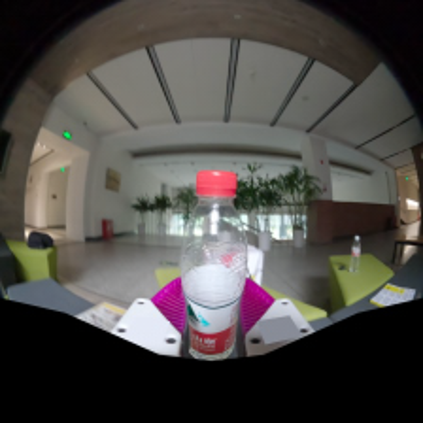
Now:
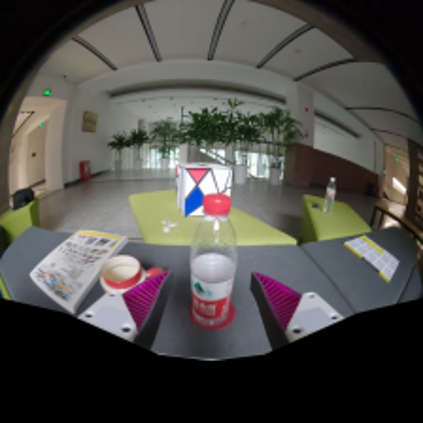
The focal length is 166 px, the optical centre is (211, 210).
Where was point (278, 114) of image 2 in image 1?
[296, 173]
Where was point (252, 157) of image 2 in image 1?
[274, 220]
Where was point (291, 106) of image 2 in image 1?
[307, 161]
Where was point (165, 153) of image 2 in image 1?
[188, 220]
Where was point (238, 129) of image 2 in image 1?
[260, 194]
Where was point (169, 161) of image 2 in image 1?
[192, 228]
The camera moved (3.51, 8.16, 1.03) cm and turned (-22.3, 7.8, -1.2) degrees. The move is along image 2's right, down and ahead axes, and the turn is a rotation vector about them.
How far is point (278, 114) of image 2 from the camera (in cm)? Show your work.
In image 1: (296, 173)
Lens distortion: too large to triangulate
Estimated depth ≈ 307.9 cm
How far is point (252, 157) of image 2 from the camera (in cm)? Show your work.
In image 1: (274, 220)
Lens distortion: small
Corrected for the turn = (274, 220) rotated by (22.3, -7.8, 1.2) degrees = (252, 155)
Disparity in y = 155 − 157 = -2 px, too small to triangulate
Estimated depth ≈ 492.5 cm
